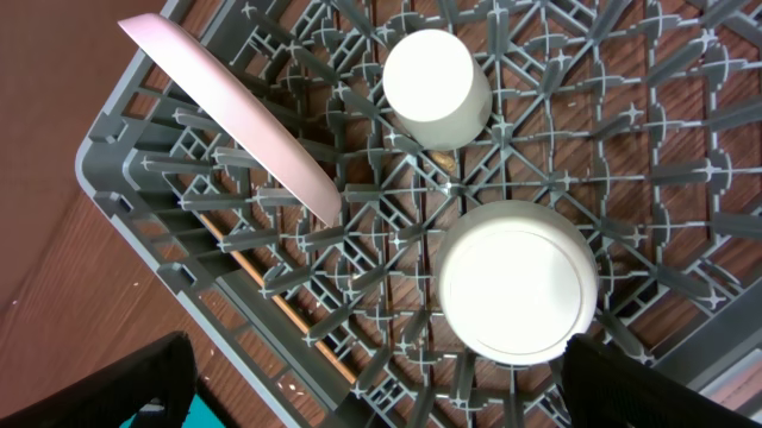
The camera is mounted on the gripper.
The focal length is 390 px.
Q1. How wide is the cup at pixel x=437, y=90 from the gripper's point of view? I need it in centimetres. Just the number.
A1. 6

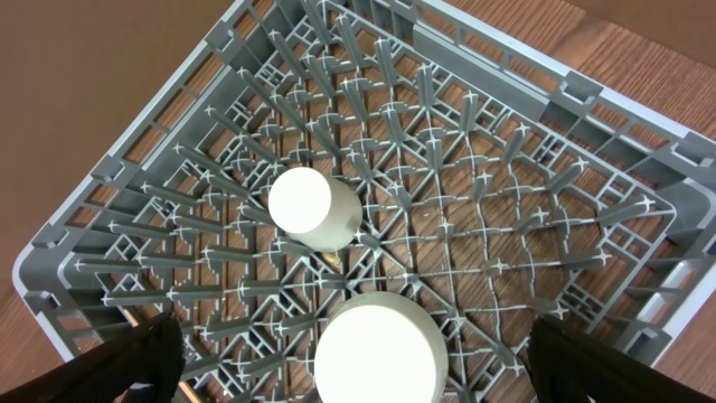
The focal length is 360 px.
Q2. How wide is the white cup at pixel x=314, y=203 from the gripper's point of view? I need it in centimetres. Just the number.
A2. 6

